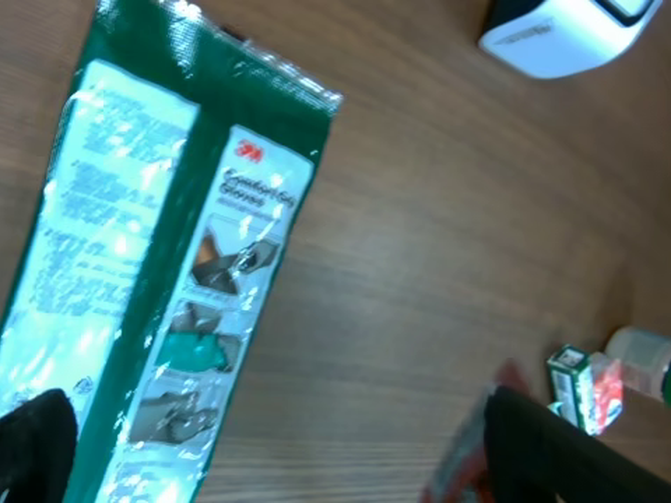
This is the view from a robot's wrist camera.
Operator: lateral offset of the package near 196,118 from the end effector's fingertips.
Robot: 4.2 centimeters to the left
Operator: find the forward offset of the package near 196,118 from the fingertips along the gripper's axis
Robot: 15.8 centimeters
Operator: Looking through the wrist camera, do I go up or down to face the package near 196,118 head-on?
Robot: up
